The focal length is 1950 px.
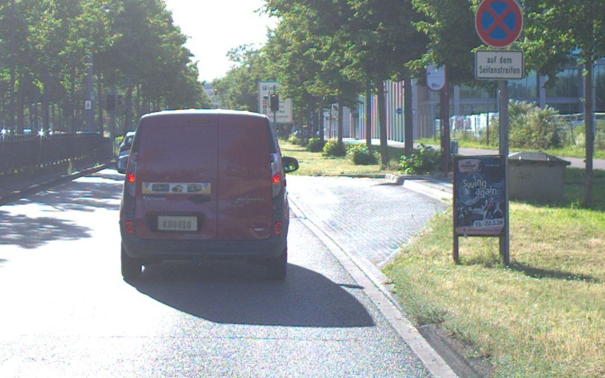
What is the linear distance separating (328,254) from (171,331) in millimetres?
9071

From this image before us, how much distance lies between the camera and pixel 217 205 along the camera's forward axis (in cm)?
1935

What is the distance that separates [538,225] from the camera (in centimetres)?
2800

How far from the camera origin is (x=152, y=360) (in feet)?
43.8

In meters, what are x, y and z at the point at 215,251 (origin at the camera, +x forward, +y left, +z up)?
(19.31, 0.86, -0.61)

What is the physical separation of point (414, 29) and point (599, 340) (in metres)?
40.2

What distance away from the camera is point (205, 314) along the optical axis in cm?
1647

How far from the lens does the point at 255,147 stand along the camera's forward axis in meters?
19.4

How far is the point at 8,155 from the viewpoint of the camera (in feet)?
142

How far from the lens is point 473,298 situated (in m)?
16.2

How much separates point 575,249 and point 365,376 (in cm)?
1094

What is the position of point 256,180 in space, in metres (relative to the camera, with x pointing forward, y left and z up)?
(19.39, 0.46, 0.09)

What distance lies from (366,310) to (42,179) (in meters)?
30.7

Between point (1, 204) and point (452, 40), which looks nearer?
point (1, 204)

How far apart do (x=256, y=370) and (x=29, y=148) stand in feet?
116

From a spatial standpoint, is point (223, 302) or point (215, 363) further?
point (223, 302)

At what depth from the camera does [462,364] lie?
13452 millimetres

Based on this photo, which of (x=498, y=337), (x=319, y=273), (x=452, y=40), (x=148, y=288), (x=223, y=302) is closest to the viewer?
(x=498, y=337)

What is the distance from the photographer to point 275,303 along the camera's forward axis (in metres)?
17.7

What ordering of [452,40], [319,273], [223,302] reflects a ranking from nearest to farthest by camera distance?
[223,302], [319,273], [452,40]

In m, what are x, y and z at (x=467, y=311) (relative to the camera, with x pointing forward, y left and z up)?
(14.84, -1.25, -0.92)

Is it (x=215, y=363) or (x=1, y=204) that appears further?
(x=1, y=204)

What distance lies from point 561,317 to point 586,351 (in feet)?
6.82
